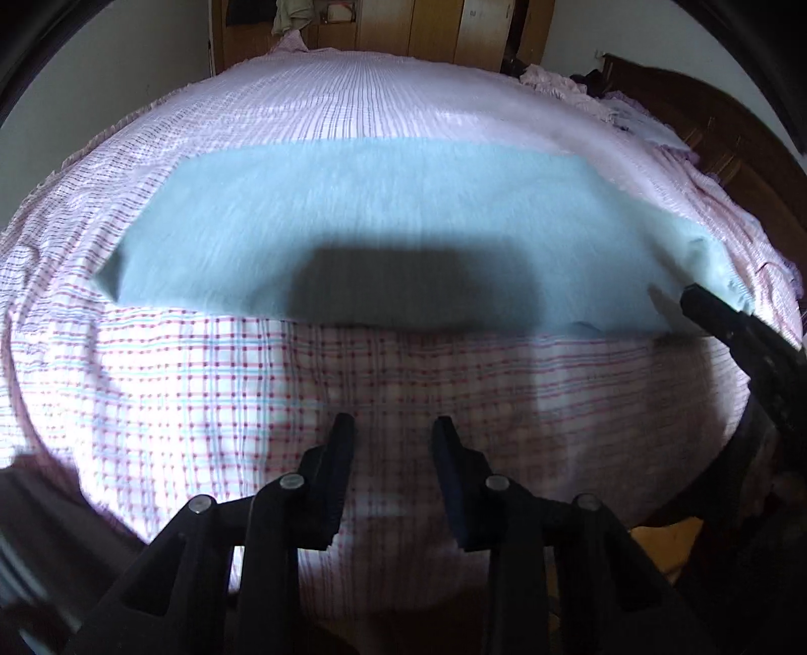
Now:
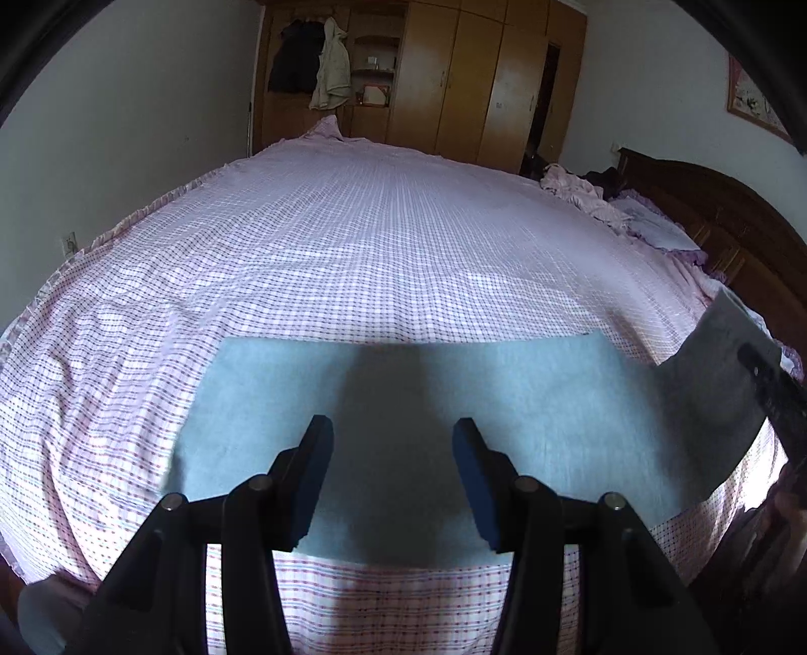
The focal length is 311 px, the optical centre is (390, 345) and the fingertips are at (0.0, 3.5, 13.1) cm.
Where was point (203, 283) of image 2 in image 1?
[168, 149]
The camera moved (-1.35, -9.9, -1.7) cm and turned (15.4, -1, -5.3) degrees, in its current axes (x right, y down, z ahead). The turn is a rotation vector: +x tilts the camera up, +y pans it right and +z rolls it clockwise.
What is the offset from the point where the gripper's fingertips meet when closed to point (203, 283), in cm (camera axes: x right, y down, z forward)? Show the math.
In image 1: (168, 149)
Lens distortion: too large to triangulate
Estimated depth ≈ 28.0 cm
Right of the camera ≈ -19.7 cm
Down from the camera ≈ -6.5 cm
Offset = (right, down, depth) − fingertips = (-19.7, -6.5, 28.0) − (0.0, 3.5, 13.1) = (-19.7, -10.0, 14.9) cm
Between the fingers? no
